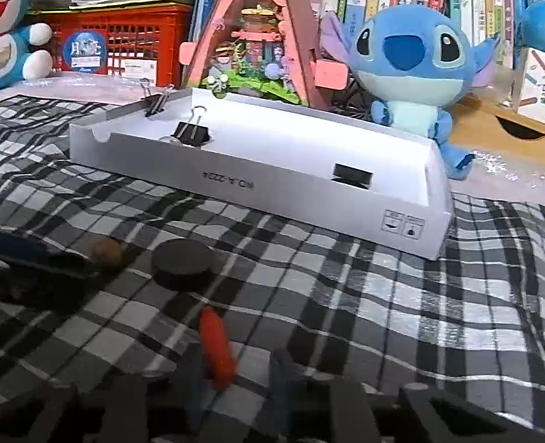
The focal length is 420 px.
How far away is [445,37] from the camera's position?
0.407m

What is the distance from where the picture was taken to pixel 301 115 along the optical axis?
483 mm

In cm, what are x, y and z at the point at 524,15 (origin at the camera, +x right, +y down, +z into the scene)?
(35.3, -29.2, 46.5)

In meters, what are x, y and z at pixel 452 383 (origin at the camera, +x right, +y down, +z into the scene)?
(0.085, 0.073, 0.175)

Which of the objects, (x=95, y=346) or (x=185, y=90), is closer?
(x=95, y=346)

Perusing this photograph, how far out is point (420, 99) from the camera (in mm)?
445

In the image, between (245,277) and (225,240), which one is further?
(225,240)

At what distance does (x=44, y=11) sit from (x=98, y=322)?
2.233 feet

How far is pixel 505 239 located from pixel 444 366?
0.517 ft

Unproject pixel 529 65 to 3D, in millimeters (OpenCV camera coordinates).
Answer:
(346, -214, 469)

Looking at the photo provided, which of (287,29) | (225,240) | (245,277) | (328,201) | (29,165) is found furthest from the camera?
(287,29)

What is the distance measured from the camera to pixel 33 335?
6.43 inches

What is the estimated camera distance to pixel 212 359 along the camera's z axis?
160 mm

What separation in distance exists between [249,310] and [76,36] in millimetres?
664

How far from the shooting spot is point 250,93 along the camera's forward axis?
1.662ft

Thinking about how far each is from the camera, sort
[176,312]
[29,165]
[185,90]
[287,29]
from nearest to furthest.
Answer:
1. [176,312]
2. [29,165]
3. [287,29]
4. [185,90]

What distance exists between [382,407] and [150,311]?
134 mm

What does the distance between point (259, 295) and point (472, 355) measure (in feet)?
0.374

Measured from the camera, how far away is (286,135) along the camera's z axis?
46.1cm

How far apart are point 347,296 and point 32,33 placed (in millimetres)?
688

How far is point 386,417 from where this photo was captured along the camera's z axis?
82 millimetres

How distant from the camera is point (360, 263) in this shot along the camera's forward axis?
251 millimetres

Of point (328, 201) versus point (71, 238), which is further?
point (328, 201)
